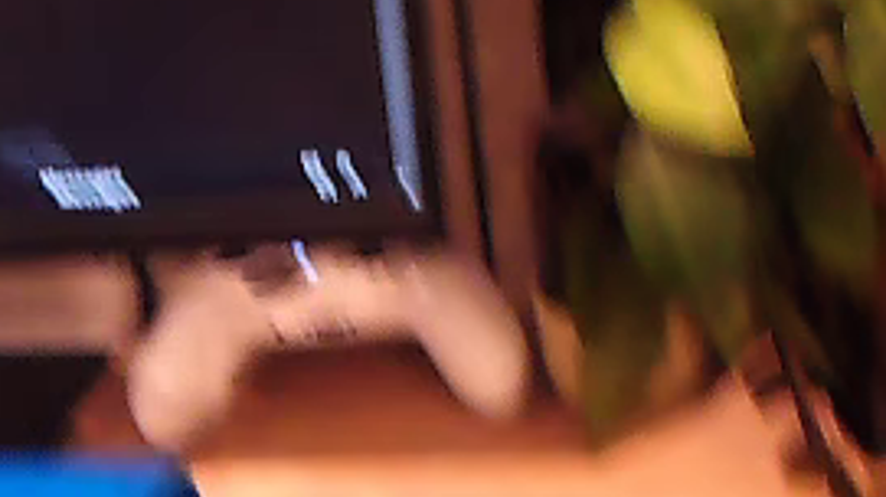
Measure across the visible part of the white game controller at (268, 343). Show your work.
True size ≈ 15.4 cm
Edges: (134, 355), (515, 321)
Size in pixels = √((515 - 134)² + (355 - 321)²) = 383 px
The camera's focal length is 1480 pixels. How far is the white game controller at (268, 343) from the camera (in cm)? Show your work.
Distance = focal length · true size / size in pixels = 1480 · 15.4 / 383 = 59.5 cm
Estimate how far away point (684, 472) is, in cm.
53.3
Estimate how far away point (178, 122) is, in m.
0.453
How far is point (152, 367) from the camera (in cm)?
59.2
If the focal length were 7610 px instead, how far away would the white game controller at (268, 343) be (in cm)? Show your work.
Distance = focal length · true size / size in pixels = 7610 · 15.4 / 383 = 306.0 cm
